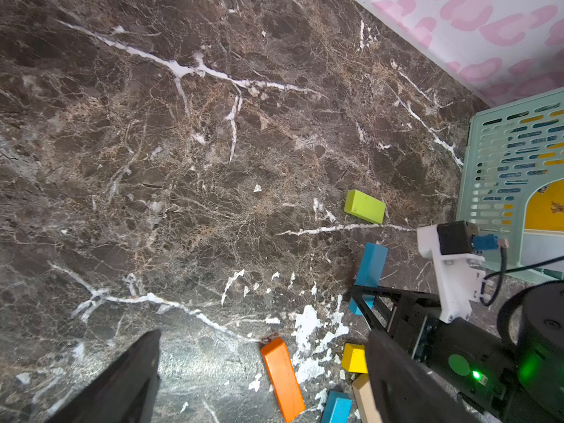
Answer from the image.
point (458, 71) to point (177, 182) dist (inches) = 21.6
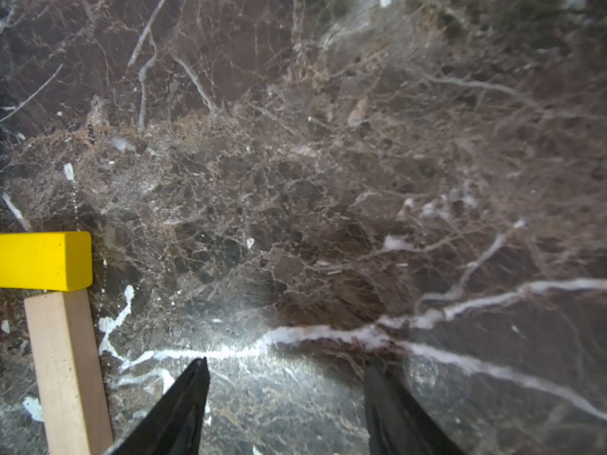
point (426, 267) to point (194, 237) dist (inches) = 4.4
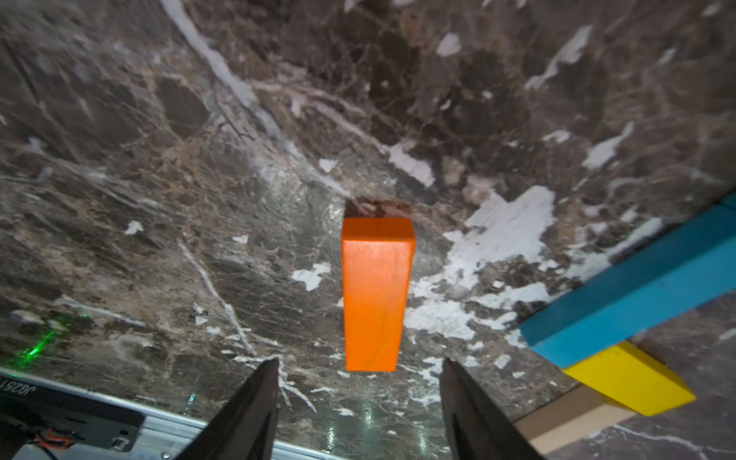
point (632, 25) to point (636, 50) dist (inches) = 0.3
